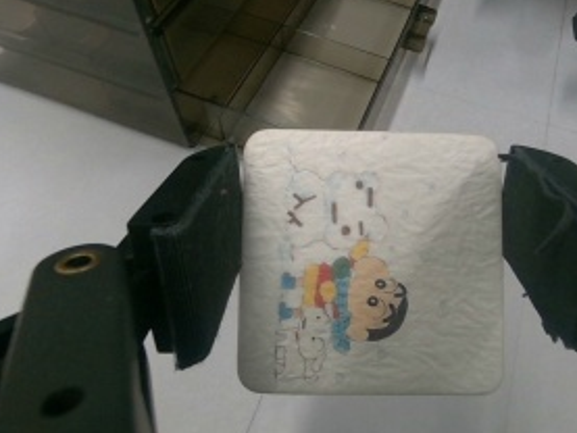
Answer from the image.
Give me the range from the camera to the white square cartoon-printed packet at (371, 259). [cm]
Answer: Around 9 centimeters
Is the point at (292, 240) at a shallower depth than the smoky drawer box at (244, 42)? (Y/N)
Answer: Y
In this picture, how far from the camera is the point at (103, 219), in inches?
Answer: Around 9 inches
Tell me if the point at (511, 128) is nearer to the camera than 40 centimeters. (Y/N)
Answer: Y
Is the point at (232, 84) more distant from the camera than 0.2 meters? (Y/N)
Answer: Y
